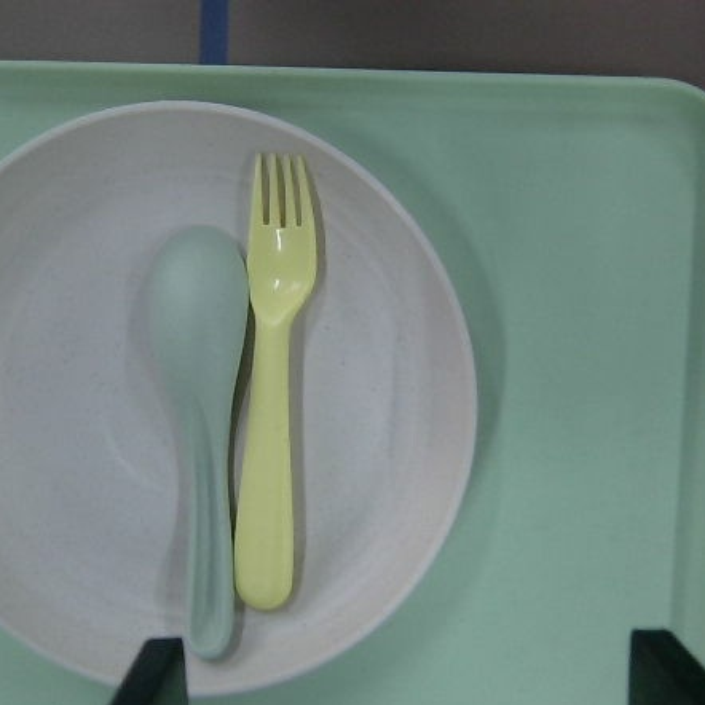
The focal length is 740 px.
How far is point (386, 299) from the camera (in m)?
0.26
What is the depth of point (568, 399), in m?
0.27
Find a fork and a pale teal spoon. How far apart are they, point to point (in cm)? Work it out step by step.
Fork: pixel (283, 222), depth ≈ 26.2 cm
Pale teal spoon: pixel (196, 287), depth ≈ 26.8 cm
Difference across the image ≈ 3.9 cm
Depth difference = 26.8 - 26.2 = 0.6 cm
Straight-line distance = sqrt(difference across the image^2 + depth difference^2) = sqrt(3.9^2 + 0.6^2) = 3.9 cm
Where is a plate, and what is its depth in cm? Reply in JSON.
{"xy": [34, 439], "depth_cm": 27.7}
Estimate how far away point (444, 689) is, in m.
0.28
